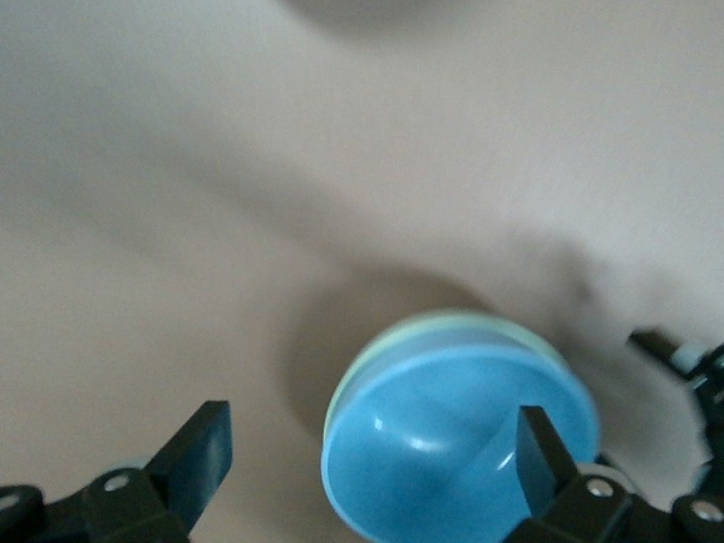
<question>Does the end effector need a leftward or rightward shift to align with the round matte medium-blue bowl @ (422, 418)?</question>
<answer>right</answer>
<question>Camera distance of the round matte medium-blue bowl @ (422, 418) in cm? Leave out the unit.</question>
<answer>28.5</answer>
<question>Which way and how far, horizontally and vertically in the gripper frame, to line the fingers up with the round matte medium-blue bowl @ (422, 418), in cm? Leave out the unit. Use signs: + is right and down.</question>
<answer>(2.0, 4.9)</answer>
